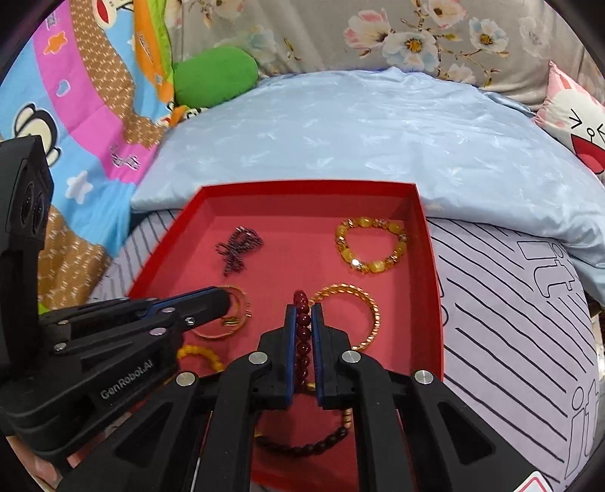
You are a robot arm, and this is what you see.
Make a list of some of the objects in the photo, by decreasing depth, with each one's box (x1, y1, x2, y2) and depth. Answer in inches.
- green cushion: [174, 45, 258, 108]; 24.6 in
- red box: [130, 181, 443, 492]; 10.0 in
- light blue pillow: [132, 67, 605, 302]; 10.0 in
- dark bead bundle: [216, 227, 264, 277]; 9.5 in
- gold bangle: [310, 283, 380, 351]; 7.5 in

